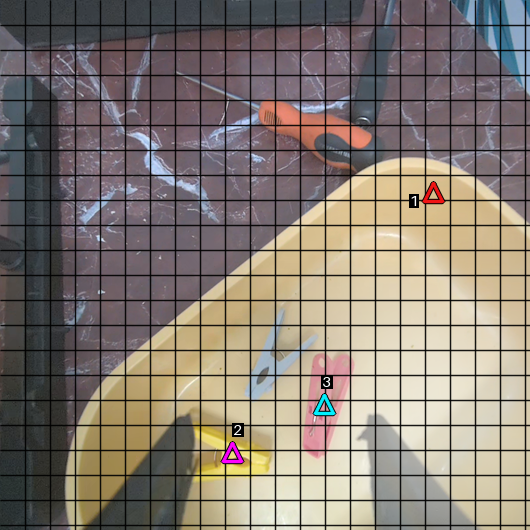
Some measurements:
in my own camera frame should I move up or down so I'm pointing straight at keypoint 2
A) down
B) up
A
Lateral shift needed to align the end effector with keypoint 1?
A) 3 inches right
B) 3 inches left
A
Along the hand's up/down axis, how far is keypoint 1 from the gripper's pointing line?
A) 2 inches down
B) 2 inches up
B
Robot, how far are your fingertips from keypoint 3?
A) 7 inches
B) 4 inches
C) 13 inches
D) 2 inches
B
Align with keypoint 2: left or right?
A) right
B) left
B
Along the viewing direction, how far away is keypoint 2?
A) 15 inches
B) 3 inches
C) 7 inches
C
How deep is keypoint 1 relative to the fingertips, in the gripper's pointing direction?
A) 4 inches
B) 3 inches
A
